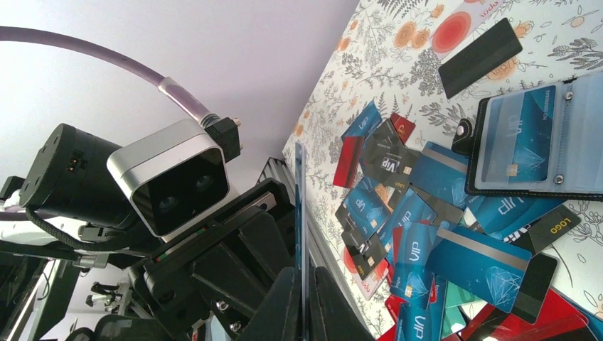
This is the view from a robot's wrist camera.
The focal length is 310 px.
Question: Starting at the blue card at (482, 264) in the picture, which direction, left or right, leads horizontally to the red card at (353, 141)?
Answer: left

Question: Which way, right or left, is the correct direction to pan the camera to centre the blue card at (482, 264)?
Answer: right

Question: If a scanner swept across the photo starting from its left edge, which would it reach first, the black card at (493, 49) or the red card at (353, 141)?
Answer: the red card

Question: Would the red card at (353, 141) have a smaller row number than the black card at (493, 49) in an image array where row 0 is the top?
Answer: no

